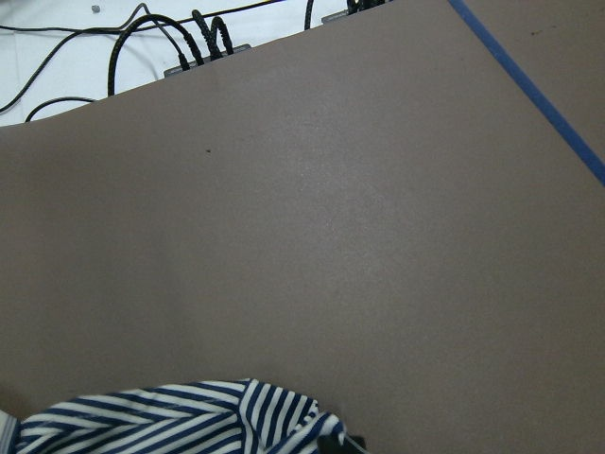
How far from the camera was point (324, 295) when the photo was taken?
0.786 ft

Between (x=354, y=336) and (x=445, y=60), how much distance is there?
0.210 metres

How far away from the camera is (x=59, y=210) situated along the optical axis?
10.84 inches

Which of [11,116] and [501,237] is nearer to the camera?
[501,237]

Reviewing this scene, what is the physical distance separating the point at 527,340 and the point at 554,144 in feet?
0.427

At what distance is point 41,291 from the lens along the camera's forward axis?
9.86 inches

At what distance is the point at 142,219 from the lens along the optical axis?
0.269m

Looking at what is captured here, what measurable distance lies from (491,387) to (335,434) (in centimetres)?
8.2

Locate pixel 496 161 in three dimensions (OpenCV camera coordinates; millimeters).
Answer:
(120, -40, 272)

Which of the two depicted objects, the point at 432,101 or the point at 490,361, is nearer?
the point at 490,361

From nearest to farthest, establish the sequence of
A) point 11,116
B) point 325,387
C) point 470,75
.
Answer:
point 325,387 < point 470,75 < point 11,116

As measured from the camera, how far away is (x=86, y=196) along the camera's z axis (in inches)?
11.00

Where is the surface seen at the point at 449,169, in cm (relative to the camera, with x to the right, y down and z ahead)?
(9.1, -3.5, 27.2)

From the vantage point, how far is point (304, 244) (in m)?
0.254

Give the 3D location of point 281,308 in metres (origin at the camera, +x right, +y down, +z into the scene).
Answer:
(-0.012, 0.045, 0.238)

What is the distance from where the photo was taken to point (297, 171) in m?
0.278

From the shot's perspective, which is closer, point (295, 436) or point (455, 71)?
point (295, 436)

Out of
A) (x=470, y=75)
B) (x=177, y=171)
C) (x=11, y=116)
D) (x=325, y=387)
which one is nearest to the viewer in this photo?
(x=325, y=387)

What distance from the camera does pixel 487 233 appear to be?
251 millimetres

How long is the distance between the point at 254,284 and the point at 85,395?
103mm

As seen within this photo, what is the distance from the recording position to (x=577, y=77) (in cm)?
29.9

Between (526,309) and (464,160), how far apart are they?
98mm

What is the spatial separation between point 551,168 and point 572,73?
85 millimetres
